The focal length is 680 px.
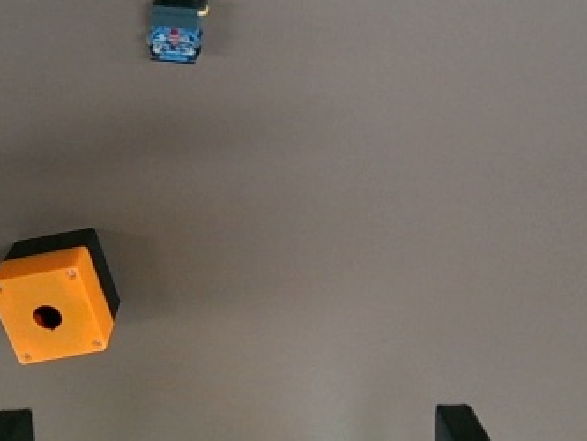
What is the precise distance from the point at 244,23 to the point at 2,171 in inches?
8.91

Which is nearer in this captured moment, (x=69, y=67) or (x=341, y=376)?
(x=69, y=67)

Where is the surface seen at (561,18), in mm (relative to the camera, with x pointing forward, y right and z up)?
(500, 200, 151)

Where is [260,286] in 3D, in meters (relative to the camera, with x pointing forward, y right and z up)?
(0.596, -0.029, -0.056)

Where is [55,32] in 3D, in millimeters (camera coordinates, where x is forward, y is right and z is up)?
(488, -175, 138)

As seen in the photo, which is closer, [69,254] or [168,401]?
[69,254]

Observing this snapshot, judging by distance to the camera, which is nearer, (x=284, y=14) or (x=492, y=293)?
(x=284, y=14)

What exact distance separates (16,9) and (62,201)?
0.509ft

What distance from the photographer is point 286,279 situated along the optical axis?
0.594 m

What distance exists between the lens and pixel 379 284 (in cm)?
60.1

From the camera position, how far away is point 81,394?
641 mm

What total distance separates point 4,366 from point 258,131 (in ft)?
1.058

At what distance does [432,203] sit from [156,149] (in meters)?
0.230

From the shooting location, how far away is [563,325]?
2.068 ft

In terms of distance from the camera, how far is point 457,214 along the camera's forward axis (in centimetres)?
57.3

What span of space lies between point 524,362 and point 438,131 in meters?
0.251

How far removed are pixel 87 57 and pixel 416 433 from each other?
1.523ft

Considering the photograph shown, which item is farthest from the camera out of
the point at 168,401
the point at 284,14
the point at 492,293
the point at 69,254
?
the point at 168,401

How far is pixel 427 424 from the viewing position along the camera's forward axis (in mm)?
677

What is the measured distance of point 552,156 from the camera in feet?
1.812

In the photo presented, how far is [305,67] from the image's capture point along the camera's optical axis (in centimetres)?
50.9

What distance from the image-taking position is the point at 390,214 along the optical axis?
570mm

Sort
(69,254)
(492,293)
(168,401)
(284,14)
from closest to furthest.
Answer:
(284,14) < (69,254) < (492,293) < (168,401)
